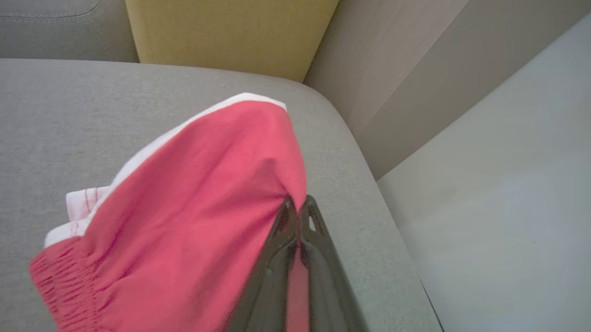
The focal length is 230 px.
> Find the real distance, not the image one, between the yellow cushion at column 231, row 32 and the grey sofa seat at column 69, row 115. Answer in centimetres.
about 22.8 cm
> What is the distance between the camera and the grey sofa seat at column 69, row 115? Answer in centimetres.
about 20.8 cm
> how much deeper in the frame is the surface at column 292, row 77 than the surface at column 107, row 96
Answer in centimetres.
about 20.5 cm
